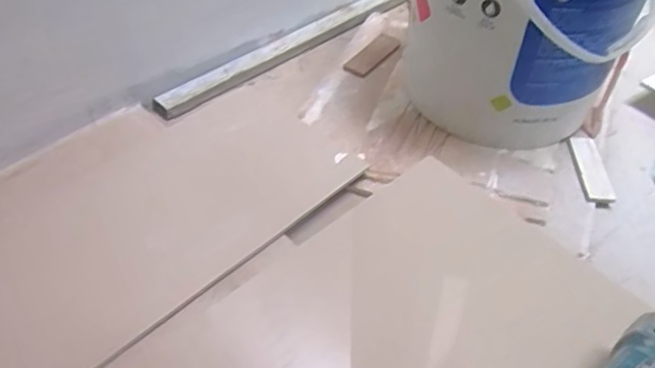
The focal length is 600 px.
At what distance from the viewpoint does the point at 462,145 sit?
0.75m

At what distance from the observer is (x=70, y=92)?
735mm

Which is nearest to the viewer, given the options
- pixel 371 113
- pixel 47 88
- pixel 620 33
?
pixel 620 33

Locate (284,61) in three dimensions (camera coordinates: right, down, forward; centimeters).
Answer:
(-6.4, -18.4, 90.0)

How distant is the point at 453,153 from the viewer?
73.8 cm

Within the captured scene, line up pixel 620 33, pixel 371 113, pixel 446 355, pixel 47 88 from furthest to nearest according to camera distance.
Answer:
1. pixel 446 355
2. pixel 371 113
3. pixel 47 88
4. pixel 620 33

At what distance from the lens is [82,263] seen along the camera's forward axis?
0.65 meters

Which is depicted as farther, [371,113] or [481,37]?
[371,113]

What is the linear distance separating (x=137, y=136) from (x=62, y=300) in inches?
8.74

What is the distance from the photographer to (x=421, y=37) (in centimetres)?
73.3

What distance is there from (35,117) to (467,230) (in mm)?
1917

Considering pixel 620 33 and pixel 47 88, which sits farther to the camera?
pixel 47 88

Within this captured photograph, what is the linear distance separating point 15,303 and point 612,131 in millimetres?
751

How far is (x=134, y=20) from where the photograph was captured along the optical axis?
75.2 centimetres

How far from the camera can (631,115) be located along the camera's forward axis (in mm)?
820

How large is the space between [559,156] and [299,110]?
33.7cm

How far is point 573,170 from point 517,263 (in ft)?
5.70

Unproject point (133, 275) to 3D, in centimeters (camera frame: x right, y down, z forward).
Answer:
(-21.1, 10.0, 65.3)

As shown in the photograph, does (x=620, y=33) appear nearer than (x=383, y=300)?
Yes

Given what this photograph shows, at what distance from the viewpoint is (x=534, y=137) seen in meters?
0.73

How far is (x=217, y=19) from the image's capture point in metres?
0.83

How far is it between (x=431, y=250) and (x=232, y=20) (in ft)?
5.81

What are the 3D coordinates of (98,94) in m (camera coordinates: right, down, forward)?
(-0.292, -0.114, 0.762)
